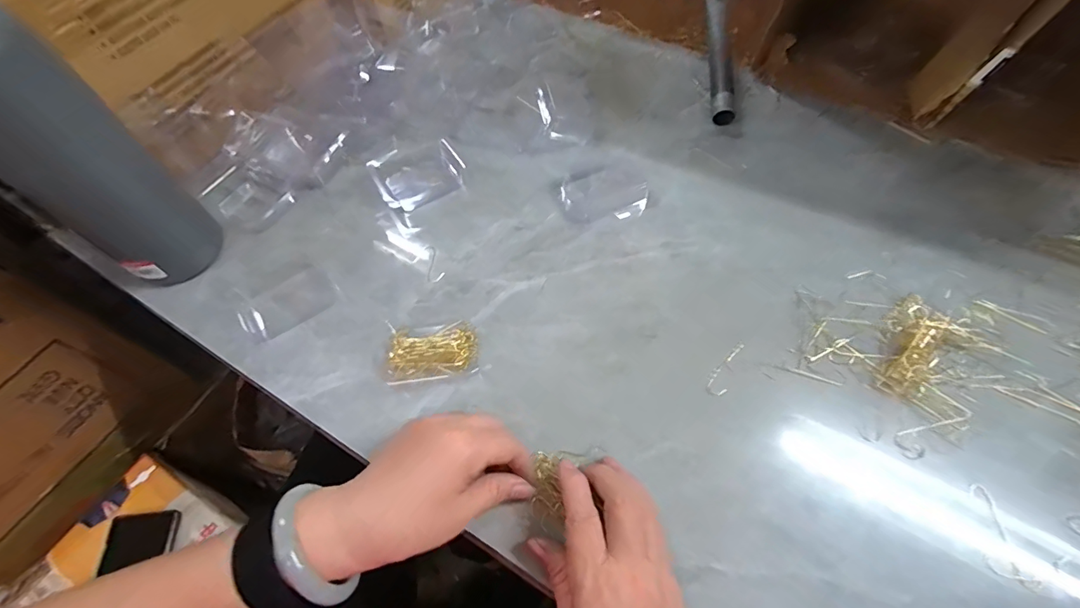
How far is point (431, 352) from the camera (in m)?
0.369
